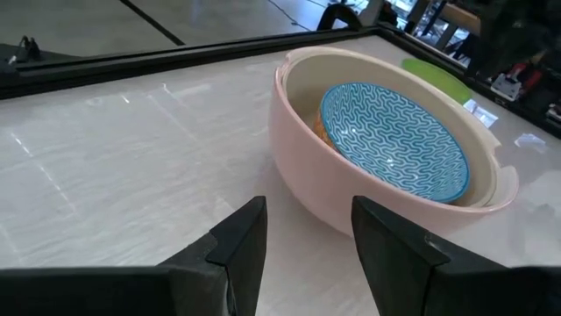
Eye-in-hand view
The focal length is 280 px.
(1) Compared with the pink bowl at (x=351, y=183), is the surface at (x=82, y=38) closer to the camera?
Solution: no
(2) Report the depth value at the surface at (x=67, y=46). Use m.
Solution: Roughly 1.39m.
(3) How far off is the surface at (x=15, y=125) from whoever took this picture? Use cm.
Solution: Approximately 23cm.
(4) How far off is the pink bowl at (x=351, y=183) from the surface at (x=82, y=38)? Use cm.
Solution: Estimated: 184cm.
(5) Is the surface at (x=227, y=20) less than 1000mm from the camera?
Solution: no
